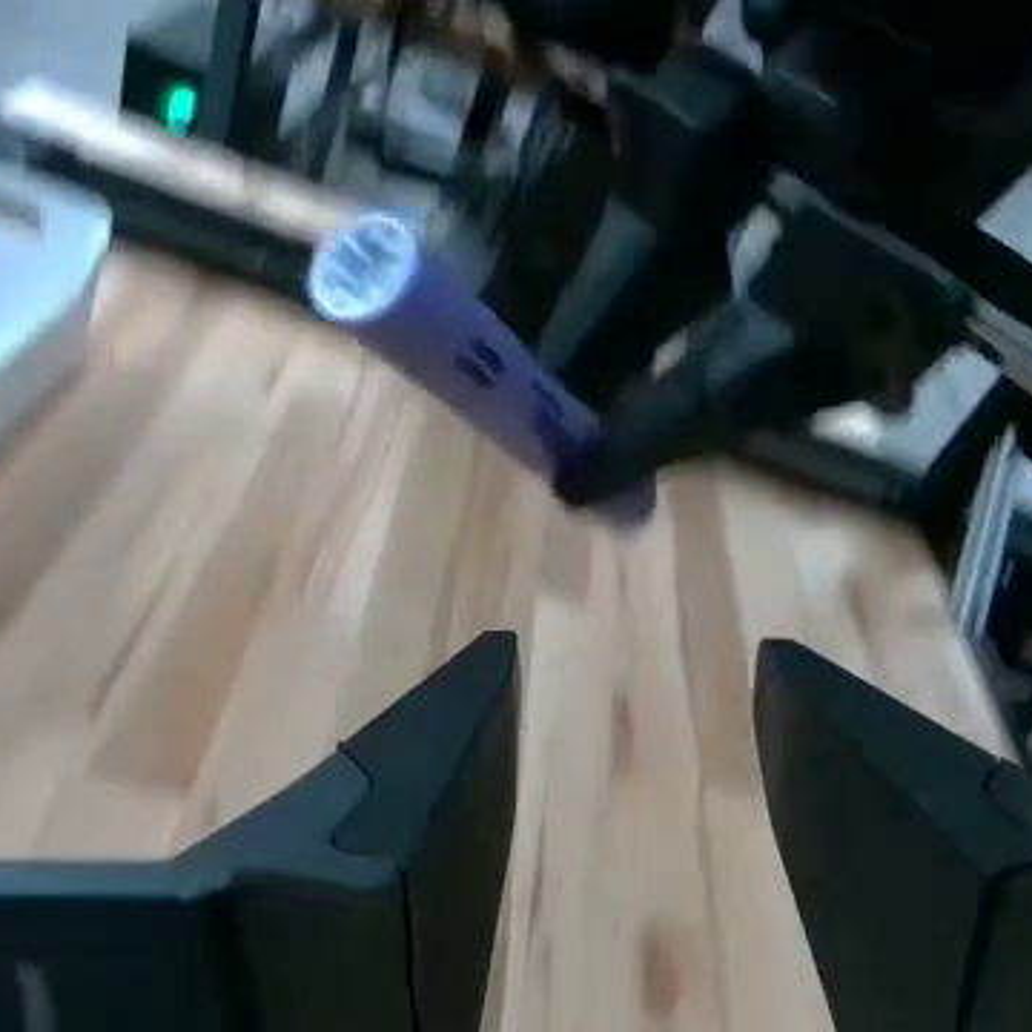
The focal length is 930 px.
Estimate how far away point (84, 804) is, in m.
0.335
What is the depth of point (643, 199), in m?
0.193
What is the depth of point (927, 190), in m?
0.179
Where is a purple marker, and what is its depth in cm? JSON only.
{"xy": [388, 290], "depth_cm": 13.3}
